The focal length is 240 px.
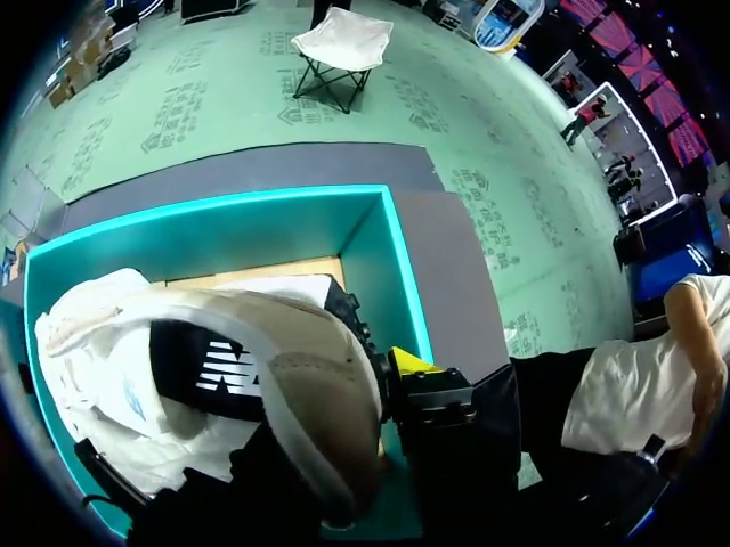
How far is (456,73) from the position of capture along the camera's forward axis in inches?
89.68

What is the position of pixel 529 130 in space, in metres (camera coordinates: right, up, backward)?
(2.214, 1.834, -2.454)

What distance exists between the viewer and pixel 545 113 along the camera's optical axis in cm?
322.1

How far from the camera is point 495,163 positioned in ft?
5.90

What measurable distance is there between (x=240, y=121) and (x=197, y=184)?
503 millimetres

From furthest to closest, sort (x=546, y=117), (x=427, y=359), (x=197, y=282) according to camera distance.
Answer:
(x=546, y=117) > (x=197, y=282) > (x=427, y=359)

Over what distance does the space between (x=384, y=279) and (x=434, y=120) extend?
199.5cm

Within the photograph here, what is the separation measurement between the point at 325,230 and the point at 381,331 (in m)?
0.09

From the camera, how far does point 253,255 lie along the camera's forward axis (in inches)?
8.16

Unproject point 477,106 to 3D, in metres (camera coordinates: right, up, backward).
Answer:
(1.183, 1.726, -2.084)

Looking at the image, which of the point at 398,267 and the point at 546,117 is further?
the point at 546,117

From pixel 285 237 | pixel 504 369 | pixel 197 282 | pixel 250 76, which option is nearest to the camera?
pixel 285 237

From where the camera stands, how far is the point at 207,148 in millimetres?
1049

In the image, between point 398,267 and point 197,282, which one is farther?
point 197,282

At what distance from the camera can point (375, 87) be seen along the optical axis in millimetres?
1617

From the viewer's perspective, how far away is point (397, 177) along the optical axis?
1371 millimetres

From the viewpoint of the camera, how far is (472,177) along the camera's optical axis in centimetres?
161.4

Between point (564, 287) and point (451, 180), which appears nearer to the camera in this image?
point (451, 180)

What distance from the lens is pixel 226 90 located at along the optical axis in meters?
1.20

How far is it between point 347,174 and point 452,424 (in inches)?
52.26

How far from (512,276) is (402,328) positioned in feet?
5.32

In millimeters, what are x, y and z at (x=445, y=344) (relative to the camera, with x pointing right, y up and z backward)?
(101, -111, -302)

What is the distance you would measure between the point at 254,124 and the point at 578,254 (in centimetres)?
324.7
